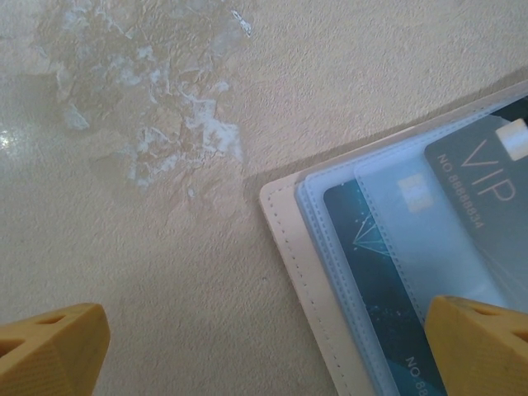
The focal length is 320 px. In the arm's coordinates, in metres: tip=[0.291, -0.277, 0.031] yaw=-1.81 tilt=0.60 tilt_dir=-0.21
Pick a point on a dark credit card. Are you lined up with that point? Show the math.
Dark credit card: pixel (398, 329)
Spot straight below the gripper: (264, 304)
Gap right in the picture ≈ 0.040 m
Gap up in the picture ≈ -0.005 m
Picture right, in the arm's axes = (cos(yaw), sin(yaw)) = (cos(-1.81), sin(-1.81)) = (-0.237, -0.972)
Picture up, in the arm's axes = (-sin(yaw), cos(yaw)) = (0.972, -0.237)
Move = gap right × picture right + gap up × picture up = 0.040 × (-0.237, -0.972) + (-0.005) × (0.972, -0.237) = (-0.014, -0.038) m
Goal = tip + move = (0.291, -0.277) + (-0.014, -0.038) = (0.277, -0.315) m
Distance to move = √((-0.014)² + (-0.038)²) = 0.040 m
Lined up (within 0.02 m)? 0.040 ≥ 0.02, so no
